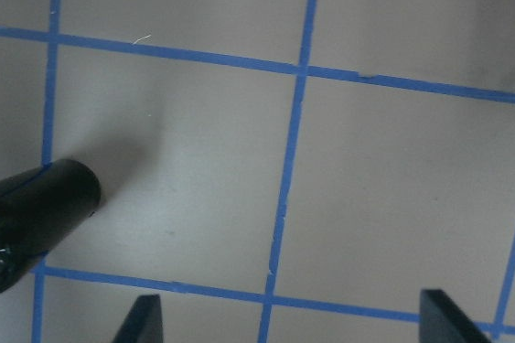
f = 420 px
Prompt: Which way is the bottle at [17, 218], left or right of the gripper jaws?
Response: left

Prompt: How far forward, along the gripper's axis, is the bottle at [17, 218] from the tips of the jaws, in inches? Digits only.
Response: 5.0

